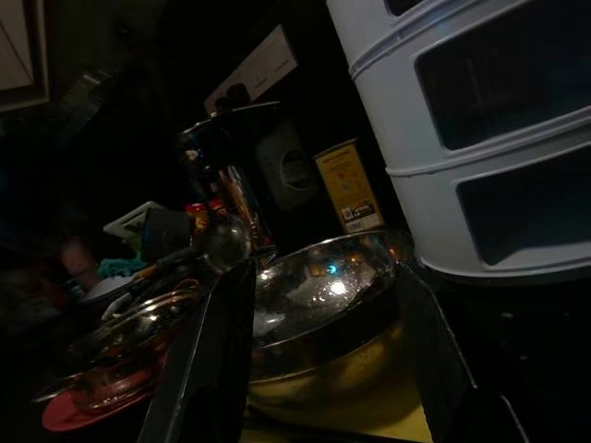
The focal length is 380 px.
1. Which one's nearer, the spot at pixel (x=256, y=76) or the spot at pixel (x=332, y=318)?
The spot at pixel (x=332, y=318)
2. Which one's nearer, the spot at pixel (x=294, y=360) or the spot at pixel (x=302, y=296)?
The spot at pixel (x=294, y=360)
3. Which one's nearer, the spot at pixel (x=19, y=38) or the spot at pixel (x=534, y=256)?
The spot at pixel (x=534, y=256)
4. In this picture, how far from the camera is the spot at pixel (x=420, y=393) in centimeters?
8.8 cm
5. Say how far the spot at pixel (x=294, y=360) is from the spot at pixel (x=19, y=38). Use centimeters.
107.1 cm
